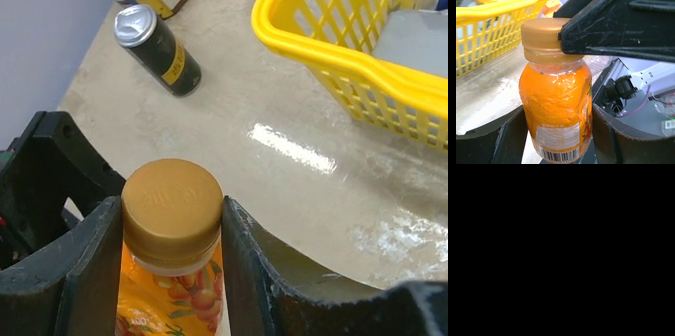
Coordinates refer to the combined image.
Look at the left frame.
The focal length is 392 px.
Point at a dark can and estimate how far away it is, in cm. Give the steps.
Pixel: (156, 49)
Endpoints: (143, 64), (174, 33)
Size in pixels = sqrt((174 - 143)^2 + (64 - 33)^2) = 44 px
Physical size: about 5.2 cm
Depth = focal length * physical size / size in pixels = 392 * 5.2 / 44 = 46.3 cm
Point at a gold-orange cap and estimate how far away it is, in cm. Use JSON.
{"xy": [170, 203], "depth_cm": 14.4}
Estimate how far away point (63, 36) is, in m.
0.660
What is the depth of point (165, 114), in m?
0.572
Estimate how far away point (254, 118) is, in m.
0.505
